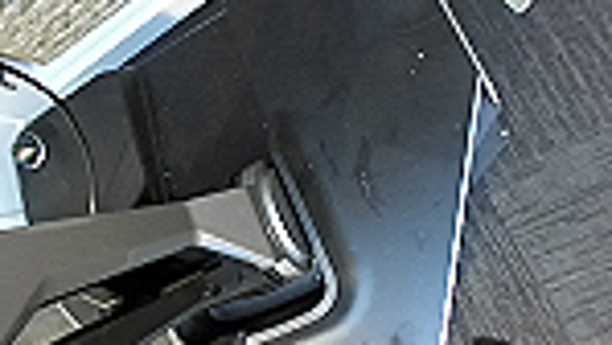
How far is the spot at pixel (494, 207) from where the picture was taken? 650 millimetres.
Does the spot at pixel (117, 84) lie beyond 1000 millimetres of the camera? Nope.
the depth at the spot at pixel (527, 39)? 636 millimetres.
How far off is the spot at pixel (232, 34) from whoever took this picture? 523 millimetres.
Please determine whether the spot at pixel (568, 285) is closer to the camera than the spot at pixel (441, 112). Nope.
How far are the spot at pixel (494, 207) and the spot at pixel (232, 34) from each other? 536 millimetres.
